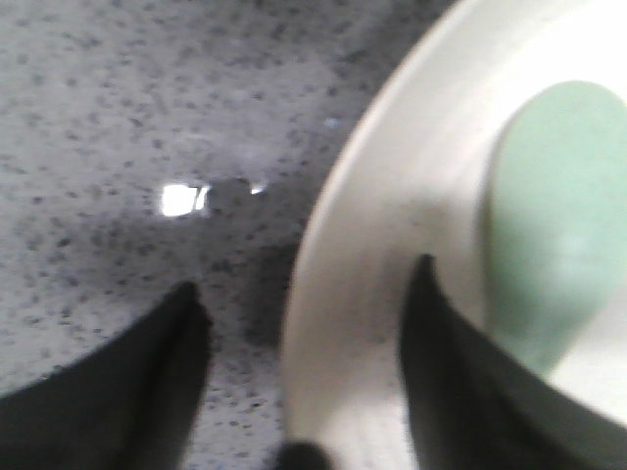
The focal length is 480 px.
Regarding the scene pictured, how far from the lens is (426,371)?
100mm

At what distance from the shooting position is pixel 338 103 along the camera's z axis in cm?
12.2

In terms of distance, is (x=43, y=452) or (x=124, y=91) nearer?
(x=43, y=452)

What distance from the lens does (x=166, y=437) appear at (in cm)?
8.9

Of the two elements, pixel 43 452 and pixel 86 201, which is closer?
pixel 43 452

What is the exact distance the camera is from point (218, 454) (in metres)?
0.142

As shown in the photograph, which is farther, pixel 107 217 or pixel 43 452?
pixel 107 217

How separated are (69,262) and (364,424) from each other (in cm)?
9.1

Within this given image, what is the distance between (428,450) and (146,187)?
0.091 m

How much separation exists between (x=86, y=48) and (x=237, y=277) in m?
0.069

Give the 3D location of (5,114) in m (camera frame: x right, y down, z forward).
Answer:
(-0.079, -0.025, 0.124)

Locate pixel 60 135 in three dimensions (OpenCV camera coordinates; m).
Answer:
(-0.065, -0.020, 0.124)

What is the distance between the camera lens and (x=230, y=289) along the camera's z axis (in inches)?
5.19

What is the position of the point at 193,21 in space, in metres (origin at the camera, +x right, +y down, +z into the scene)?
(-0.030, -0.047, 0.119)

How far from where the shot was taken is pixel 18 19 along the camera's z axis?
0.119m

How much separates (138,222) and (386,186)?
0.066 metres

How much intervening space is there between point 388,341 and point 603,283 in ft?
0.190

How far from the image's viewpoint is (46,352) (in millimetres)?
136

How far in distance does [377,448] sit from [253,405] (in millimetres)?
37

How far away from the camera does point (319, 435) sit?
123 millimetres

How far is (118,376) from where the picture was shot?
0.252 feet
